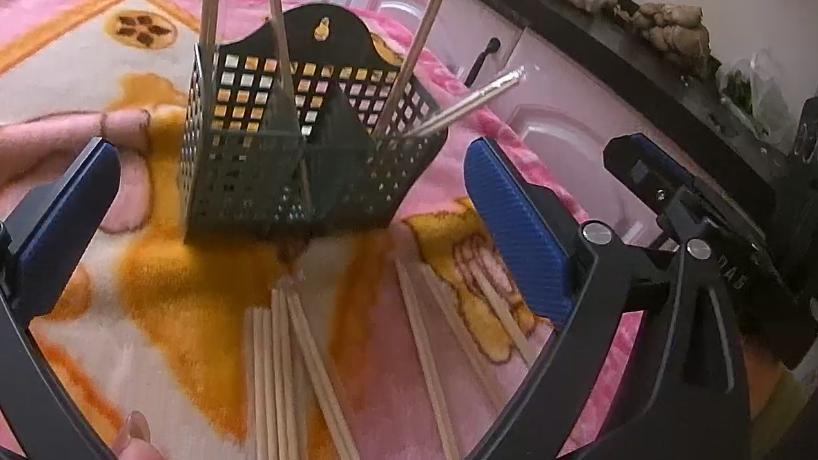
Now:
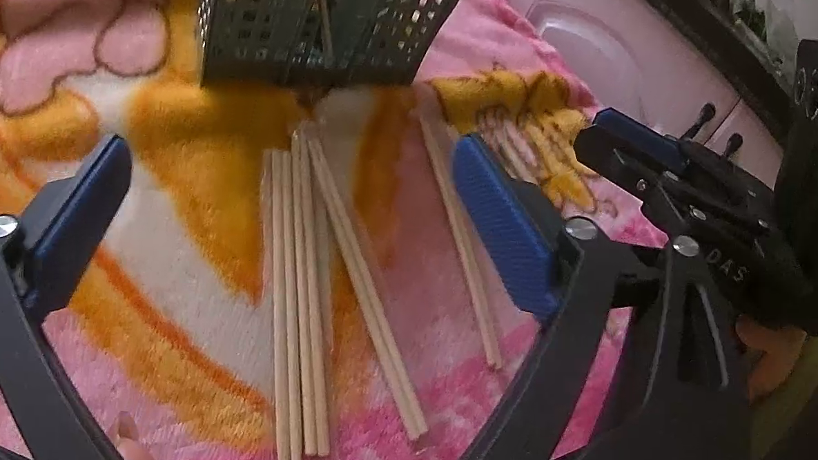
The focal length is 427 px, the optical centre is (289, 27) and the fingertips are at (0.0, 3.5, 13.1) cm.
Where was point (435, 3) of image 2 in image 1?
[412, 159]
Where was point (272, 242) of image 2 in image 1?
[254, 391]
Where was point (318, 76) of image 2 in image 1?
[298, 227]
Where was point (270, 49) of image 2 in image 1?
[253, 204]
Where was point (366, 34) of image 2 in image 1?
[343, 194]
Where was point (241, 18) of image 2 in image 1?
[224, 176]
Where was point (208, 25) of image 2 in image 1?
[191, 184]
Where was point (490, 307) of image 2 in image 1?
[455, 434]
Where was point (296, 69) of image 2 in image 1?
[276, 225]
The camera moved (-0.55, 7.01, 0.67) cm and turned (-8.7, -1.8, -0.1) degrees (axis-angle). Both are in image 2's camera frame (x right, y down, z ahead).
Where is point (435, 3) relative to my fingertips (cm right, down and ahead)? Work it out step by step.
In image 1: (412, 159)
Lens distortion: too large to triangulate
Depth ≈ 29.6 cm
Right of the camera ≈ 10.5 cm
Down from the camera ≈ -1.8 cm
From the fingertips = (right, down, depth) − fingertips = (10.5, -1.8, 29.6) − (0.0, 3.5, 13.1) = (10.5, -5.3, 16.5) cm
Would the fingertips close on that exact spot? no
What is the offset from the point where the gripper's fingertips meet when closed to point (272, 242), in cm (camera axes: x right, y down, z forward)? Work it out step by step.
In image 1: (254, 391)
Lens distortion: too large to triangulate
Depth ≈ 20.3 cm
Right of the camera ≈ -0.9 cm
Down from the camera ≈ 11.2 cm
From the fingertips = (right, down, depth) − fingertips = (-0.9, 11.2, 20.3) − (0.0, 3.5, 13.1) = (-0.9, 7.7, 7.2) cm
Would the fingertips close on that exact spot? no
